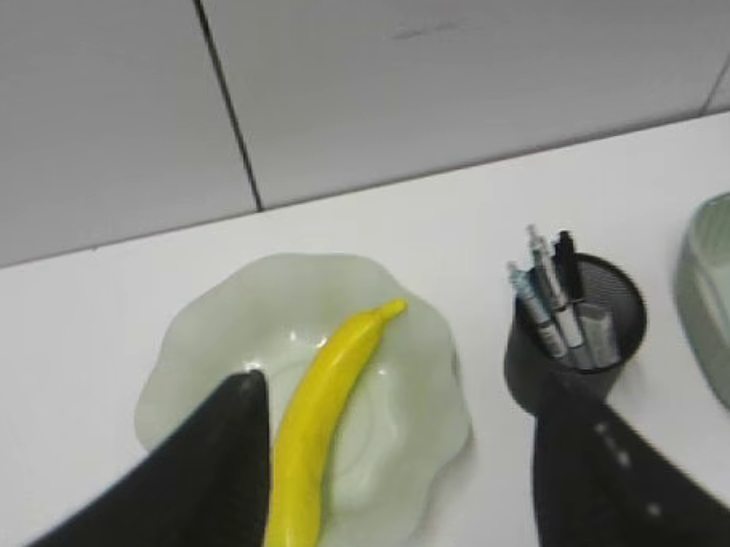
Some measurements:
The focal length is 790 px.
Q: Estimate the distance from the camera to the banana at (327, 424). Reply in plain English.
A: Approximately 53.0 centimetres.
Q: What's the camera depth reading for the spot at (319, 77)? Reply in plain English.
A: The camera is 54.1 centimetres from the spot at (319, 77).
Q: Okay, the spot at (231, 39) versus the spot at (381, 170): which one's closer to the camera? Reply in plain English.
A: The spot at (231, 39) is the nearer one.
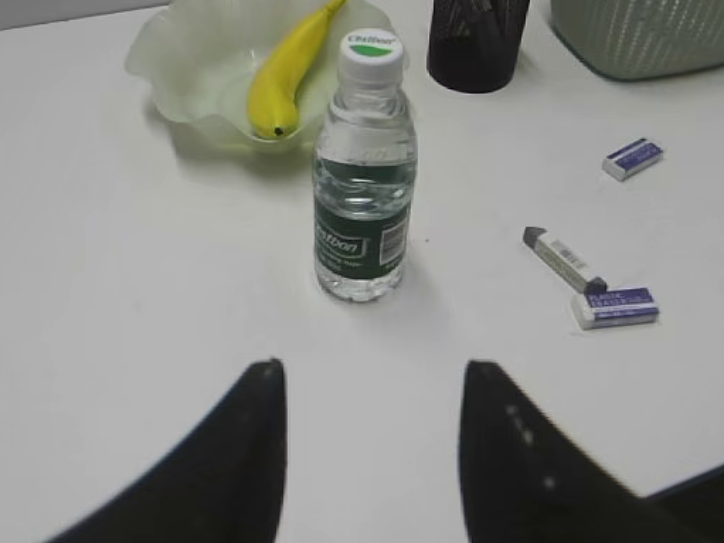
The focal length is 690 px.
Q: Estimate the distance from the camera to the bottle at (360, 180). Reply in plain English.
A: Approximately 36.2 centimetres.
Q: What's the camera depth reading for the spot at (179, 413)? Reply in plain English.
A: The camera is 38.8 centimetres from the spot at (179, 413).
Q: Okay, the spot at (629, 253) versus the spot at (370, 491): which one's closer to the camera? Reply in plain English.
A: The spot at (370, 491) is the nearer one.
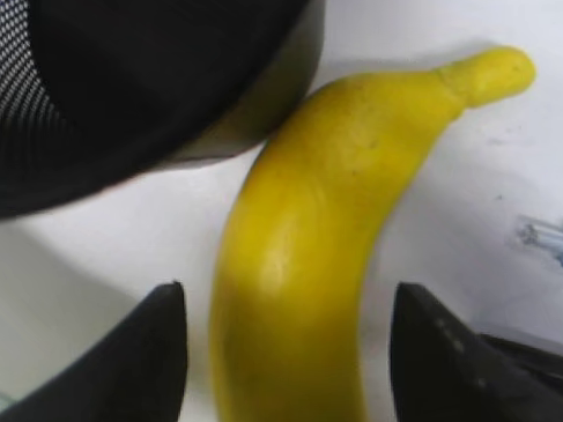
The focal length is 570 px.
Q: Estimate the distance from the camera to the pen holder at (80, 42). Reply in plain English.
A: Approximately 14.6 centimetres.
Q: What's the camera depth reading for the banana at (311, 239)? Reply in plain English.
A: The camera is 12.3 centimetres from the banana at (311, 239).
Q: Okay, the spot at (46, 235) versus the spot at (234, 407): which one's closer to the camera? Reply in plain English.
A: The spot at (234, 407) is the nearer one.
